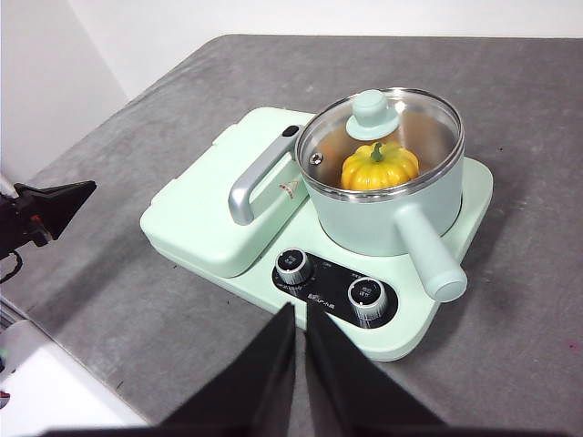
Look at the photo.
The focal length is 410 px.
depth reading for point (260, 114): 58 centimeters
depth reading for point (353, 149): 45 centimeters
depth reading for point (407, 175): 41 centimeters
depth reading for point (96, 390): 45 centimeters
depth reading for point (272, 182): 45 centimeters
